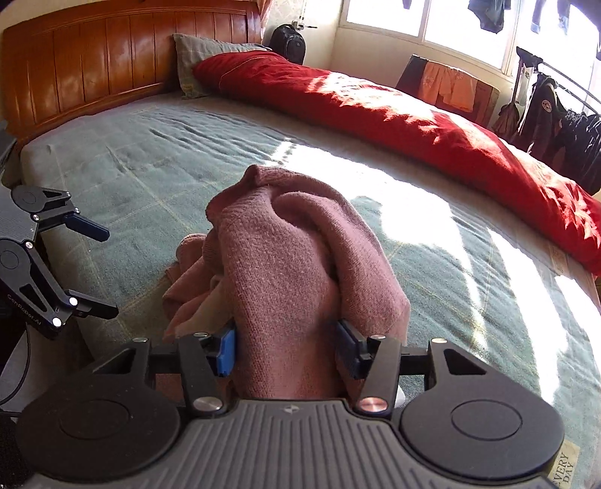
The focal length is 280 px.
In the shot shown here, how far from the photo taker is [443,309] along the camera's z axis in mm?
320

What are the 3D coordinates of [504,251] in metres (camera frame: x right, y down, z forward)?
(0.433, -0.015, 0.449)

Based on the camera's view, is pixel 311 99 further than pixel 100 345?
Yes

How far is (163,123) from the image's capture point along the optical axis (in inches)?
28.75

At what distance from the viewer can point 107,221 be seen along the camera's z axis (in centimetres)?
36.8

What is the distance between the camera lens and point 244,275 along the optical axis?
0.485 ft

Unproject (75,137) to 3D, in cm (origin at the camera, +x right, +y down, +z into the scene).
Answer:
(-71.2, -40.0, 65.2)

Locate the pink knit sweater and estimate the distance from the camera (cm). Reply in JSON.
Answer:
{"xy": [293, 260], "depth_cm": 16.2}

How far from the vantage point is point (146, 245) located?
1.122 feet

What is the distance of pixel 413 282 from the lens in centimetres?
34.8

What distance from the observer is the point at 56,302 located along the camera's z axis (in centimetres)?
15.2

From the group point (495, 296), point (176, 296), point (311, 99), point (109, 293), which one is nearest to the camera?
point (176, 296)

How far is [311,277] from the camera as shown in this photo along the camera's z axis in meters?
0.162

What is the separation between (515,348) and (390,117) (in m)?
0.679

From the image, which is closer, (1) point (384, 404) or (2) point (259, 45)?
(1) point (384, 404)

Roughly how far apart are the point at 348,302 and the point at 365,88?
3.283 feet

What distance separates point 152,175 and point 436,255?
0.528 m

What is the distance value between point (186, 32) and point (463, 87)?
1636mm
